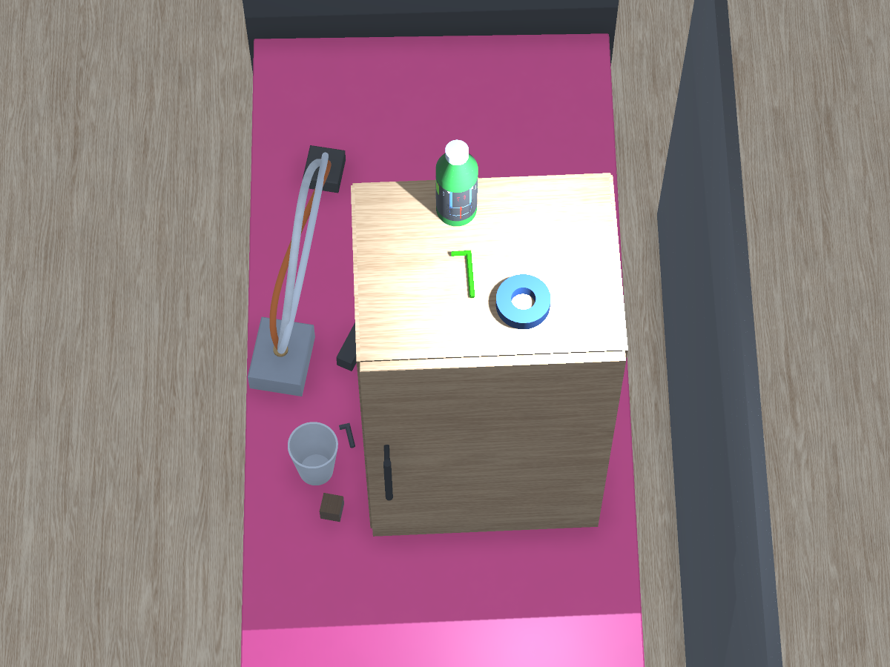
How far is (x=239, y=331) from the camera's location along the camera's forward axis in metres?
4.423

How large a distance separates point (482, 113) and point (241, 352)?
83.0 centimetres

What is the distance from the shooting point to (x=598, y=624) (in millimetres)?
3454

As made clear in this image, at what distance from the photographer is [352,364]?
3.619 metres

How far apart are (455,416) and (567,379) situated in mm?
183

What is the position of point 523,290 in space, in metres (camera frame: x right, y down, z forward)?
(0.103, -0.055, 3.001)

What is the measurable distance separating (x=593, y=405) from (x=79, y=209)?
1.743m

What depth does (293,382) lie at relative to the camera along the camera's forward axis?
11.721 ft

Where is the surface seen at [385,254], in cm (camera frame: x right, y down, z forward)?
(-7.9, -10.4, 303.4)

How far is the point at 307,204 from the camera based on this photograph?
141.88 inches

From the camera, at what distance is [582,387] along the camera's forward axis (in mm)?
3041

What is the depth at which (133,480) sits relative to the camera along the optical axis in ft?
14.080

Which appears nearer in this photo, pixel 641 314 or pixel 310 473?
pixel 310 473

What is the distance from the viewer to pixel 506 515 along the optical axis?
345.6 cm

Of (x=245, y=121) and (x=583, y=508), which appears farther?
(x=245, y=121)

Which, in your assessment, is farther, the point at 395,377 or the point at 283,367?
the point at 283,367

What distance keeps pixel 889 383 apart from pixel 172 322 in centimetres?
137.3
